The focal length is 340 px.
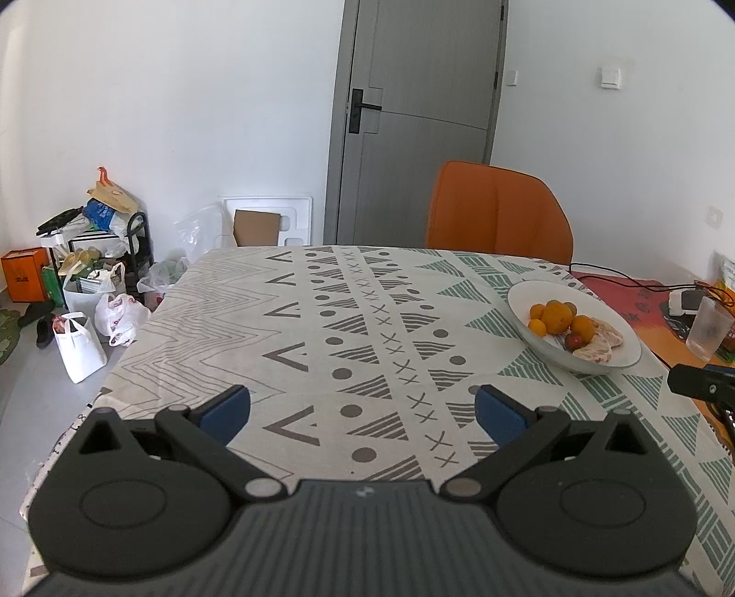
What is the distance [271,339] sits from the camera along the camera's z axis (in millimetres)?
344

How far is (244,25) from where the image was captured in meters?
1.150

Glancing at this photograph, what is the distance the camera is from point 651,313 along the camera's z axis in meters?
0.525

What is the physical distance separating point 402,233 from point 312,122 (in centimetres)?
76.3

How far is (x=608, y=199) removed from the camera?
93.0 centimetres

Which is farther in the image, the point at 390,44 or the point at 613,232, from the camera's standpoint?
the point at 390,44

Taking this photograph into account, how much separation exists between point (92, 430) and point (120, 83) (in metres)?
1.994

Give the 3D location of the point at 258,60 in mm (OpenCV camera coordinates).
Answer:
(-510, -1182, 1270)

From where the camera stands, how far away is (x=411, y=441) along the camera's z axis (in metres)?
0.255

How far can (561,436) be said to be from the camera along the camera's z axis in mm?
76

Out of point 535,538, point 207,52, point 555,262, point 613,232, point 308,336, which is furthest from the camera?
point 207,52

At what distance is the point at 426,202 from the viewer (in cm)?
177.7

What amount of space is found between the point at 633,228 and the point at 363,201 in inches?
50.64

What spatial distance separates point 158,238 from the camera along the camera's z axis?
5.278 ft

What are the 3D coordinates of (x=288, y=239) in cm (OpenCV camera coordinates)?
(-39.7, -35.5, 173.9)

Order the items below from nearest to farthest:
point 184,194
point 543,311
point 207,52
point 543,311 < point 207,52 < point 184,194

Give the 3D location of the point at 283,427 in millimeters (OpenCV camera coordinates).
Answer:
(-64, 95, 254)

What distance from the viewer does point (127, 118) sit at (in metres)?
1.248

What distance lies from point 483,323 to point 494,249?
567mm

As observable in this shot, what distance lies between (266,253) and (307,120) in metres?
1.244

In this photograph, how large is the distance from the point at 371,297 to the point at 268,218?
137.3 cm

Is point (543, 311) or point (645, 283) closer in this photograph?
point (543, 311)

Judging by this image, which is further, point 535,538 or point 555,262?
point 555,262
